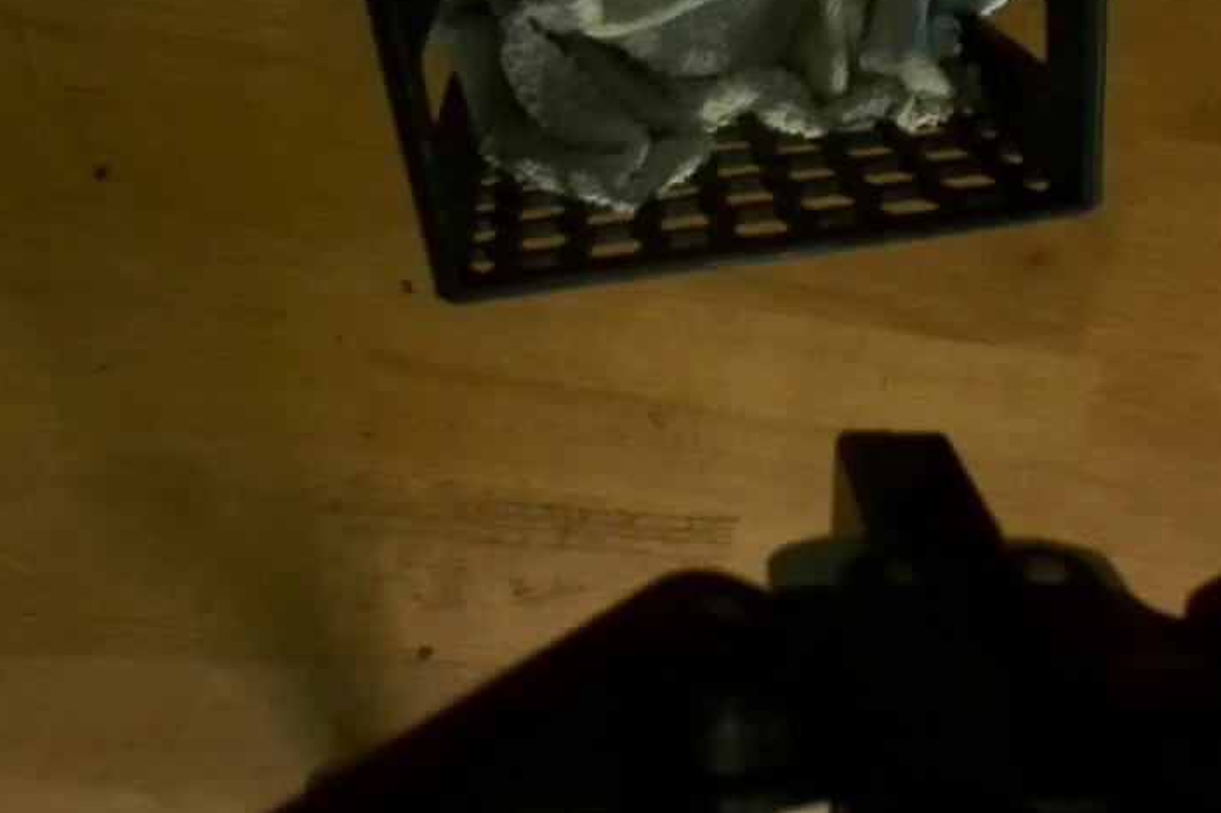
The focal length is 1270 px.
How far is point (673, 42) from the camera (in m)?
0.289
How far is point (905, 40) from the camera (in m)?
0.294
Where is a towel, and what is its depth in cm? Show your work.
Position in the image: (773, 11)
Edges: (462, 88), (963, 17)
Span in pixels = √((963 - 462)² + (88 - 17)²) = 506 px
Physical span ≈ 12.1 cm
Distance = focal length × physical span / span in pixels = 1270 × 12.1 / 506 = 30.4 cm
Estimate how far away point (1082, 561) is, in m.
0.130
